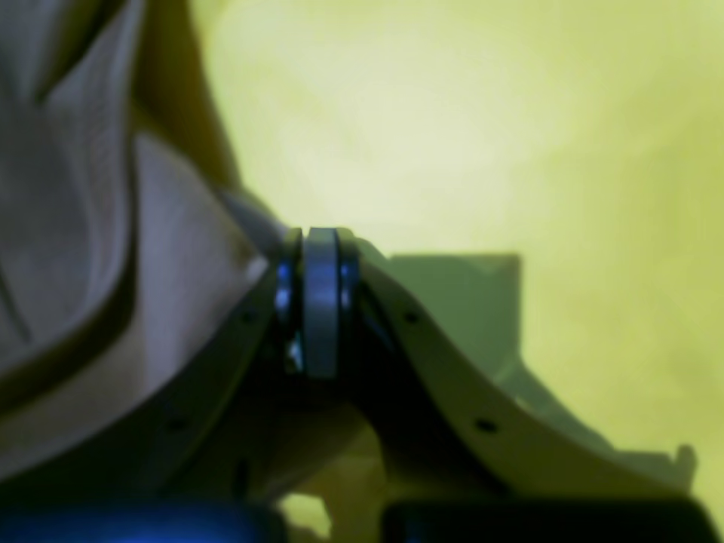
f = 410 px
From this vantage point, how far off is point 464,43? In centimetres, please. 12.5 centimetres.
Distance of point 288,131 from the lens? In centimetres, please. 12.9 centimetres.
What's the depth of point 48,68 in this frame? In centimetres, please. 11.2 centimetres.
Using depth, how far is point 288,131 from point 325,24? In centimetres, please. 3.4 centimetres.
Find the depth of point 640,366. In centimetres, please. 13.4 centimetres.
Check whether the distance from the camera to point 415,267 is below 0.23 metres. Yes.
